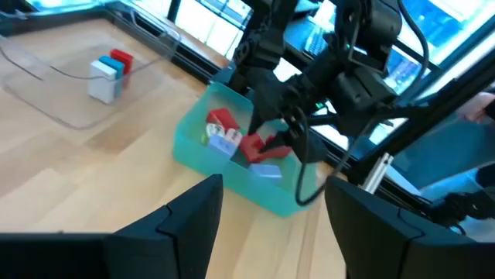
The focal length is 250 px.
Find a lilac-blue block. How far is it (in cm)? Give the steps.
Pixel: (219, 143)
Edges: (210, 139), (234, 151)
Apparent size = sqrt((234 - 210)**2 + (151 - 139)**2) = 27 px
True size ~ 4.5 cm
Depth = focal length * true size / apparent size = 250 * 4.5 / 27 = 41.7 cm
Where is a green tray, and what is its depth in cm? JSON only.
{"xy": [271, 194], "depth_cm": 41.6}
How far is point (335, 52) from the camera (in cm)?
32.4
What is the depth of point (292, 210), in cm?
42.8
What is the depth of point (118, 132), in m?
0.407
